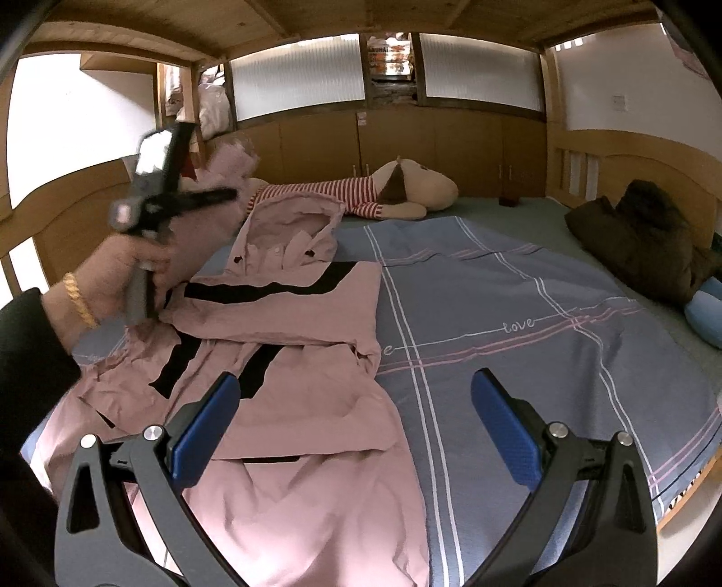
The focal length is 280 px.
1. Estimate how far from the lens point (442, 273) is.
58.6 centimetres
2. Kindly provide the distance between point (241, 93) and point (470, 330).
156.3 centimetres
3. How far off is point (412, 402) from whoever took this picture?
31.4 centimetres
4. What is the depth value of point (241, 93)?
111.6 centimetres
5. Is the distance from the camera to point (470, 330) greater than the distance to point (244, 271)?
No
6. Estimate how far from the lens point (498, 290) is.
50.6 centimetres
7. what is distance of point (260, 118) to the camera
119.3 centimetres
